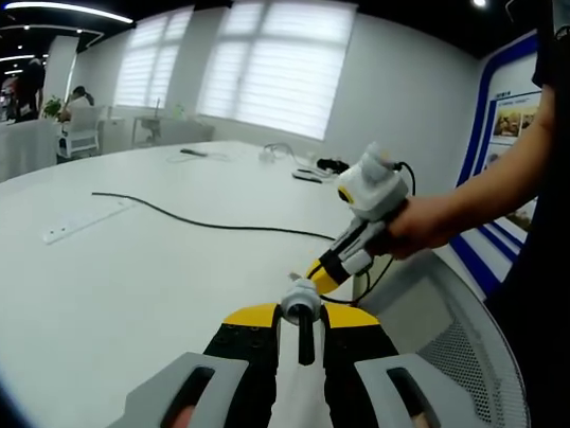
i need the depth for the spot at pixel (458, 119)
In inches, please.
65.4
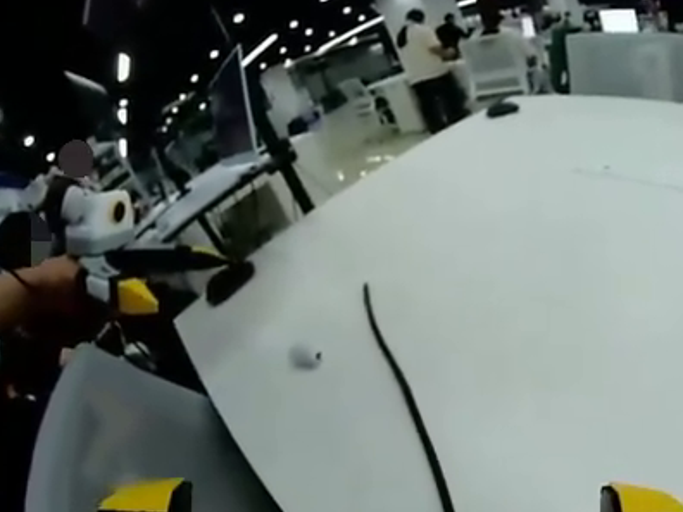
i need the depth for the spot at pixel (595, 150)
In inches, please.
20.2
